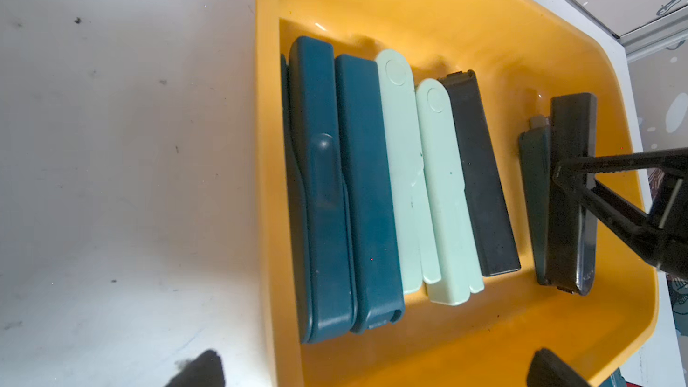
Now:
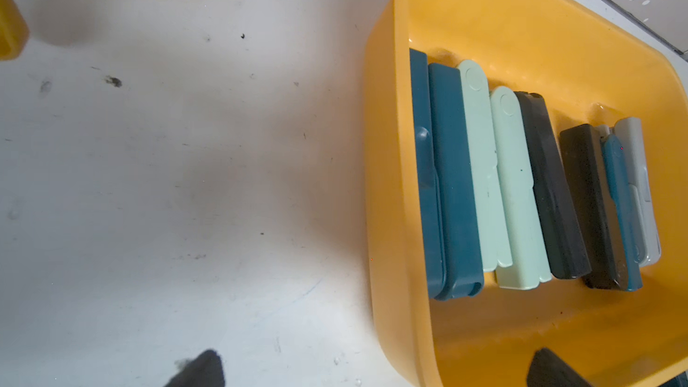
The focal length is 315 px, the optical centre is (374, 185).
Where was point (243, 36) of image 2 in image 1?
[77, 20]
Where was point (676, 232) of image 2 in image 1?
hidden
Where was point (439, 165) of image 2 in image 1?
[349, 177]
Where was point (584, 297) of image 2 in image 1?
[521, 297]
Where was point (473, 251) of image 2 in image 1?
[391, 274]
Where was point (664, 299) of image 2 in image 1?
[598, 288]
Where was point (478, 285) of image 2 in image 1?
[397, 311]
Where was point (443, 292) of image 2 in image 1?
[356, 325]
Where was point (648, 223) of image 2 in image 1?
hidden
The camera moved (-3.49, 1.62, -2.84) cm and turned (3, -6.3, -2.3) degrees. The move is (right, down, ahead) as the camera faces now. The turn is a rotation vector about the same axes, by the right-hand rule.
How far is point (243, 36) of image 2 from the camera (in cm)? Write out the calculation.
Same point in image 1: (77, 20)
Lens distortion: small, but non-square pixels can throw off triangulation
Depth ~ 18.2 cm
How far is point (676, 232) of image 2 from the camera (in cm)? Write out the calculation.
Same point in image 1: hidden, so can't triangulate
Depth ~ 31.1 cm
